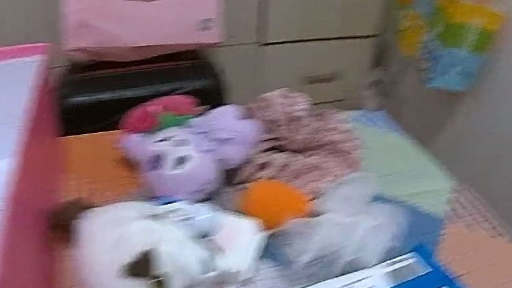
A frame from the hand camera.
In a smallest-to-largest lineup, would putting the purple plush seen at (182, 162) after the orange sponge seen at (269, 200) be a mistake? no
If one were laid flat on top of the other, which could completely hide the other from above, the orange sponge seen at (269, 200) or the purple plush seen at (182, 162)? the purple plush
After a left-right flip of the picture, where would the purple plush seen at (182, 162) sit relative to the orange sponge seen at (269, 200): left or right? right
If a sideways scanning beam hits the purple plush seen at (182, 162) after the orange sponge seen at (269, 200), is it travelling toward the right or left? left
